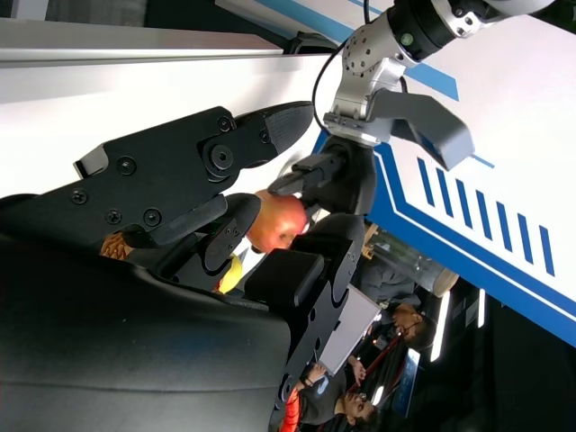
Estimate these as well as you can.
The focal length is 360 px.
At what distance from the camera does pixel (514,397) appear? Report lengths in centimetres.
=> The depth is 248.1 centimetres.
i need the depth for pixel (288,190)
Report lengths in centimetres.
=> Pixel (288,190) sits about 35.7 centimetres away.
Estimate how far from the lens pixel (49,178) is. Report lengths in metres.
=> The depth is 0.233 metres.
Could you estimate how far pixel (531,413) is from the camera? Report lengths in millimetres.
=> Somewhere near 2303 millimetres.
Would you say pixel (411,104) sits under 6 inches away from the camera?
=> No
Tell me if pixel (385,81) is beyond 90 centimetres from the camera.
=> No
